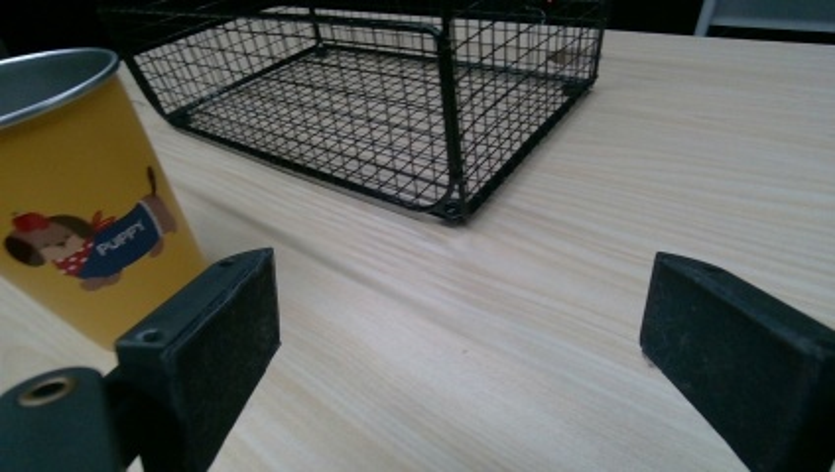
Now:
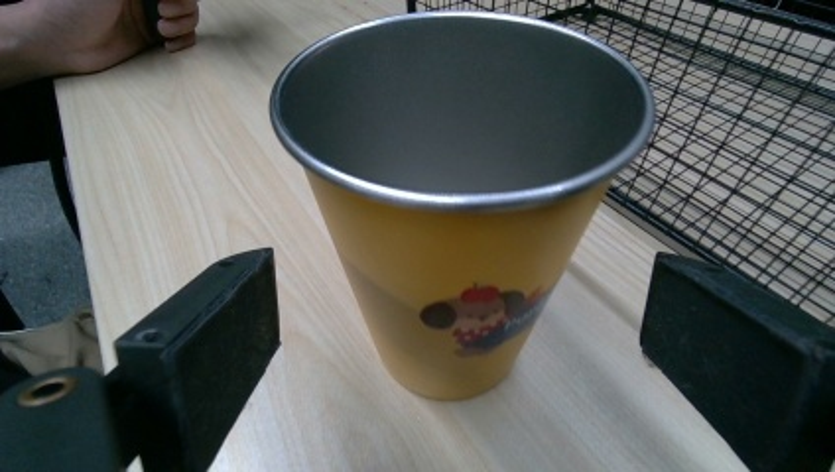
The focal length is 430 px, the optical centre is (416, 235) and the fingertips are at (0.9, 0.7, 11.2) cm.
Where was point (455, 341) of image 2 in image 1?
[66, 274]
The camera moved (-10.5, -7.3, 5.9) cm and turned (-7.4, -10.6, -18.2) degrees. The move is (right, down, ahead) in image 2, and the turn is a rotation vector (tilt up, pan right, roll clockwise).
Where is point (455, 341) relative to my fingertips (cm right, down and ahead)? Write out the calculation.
Same point in image 1: (66, 274)
Lens distortion: small
Without the rotation = (66, 274) rotated by (7.4, 10.6, 18.2) degrees = (191, 130)
Disparity in x = 191 − 455 = -264 px
Pixels from centre = 191 − 416 = -225 px
Depth = (focal length × move right − pixels from centre × move ahead) ÷ disparity = (430 × (-10.5) − (-225) × 5.9) ÷ (-264) = (-4515 − (-1327.5)) ÷ (-264) = -3187.5 ÷ (-264) = 12.1 cm
Right of the camera = (x − centre x) × depth ÷ focal length = (455 − 416) × 12.1 ÷ 430 = 1.1 cm
Down from the camera = (y − centre y) × depth ÷ focal length = (341 − 235) × 12.1 ÷ 430 = 3.0 cm
Offset = (right, down, depth) − fingertips = (1.1, 3.0, 12.1) − (0.9, 0.7, 11.2) = (0.2, 2.3, 0.9) cm
Would closing now pinch that exact spot? no
